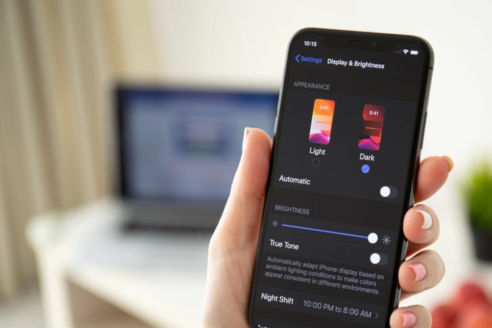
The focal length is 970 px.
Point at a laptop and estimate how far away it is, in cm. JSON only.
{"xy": [182, 151], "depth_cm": 164.9}
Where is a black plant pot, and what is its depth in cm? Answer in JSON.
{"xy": [490, 242], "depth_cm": 149.4}
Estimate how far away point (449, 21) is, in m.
1.575
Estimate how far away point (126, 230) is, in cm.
163.2
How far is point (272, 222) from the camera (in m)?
0.948
